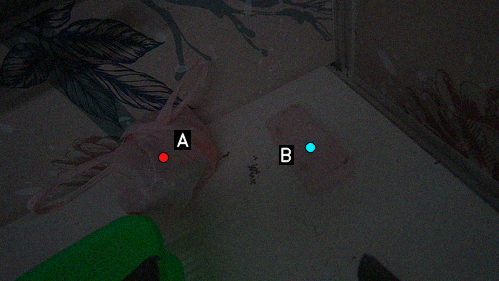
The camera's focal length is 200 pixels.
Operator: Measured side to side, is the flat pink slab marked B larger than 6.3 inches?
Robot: no
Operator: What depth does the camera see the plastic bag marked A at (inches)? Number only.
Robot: 14.1
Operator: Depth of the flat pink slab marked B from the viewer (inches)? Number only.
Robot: 14.6
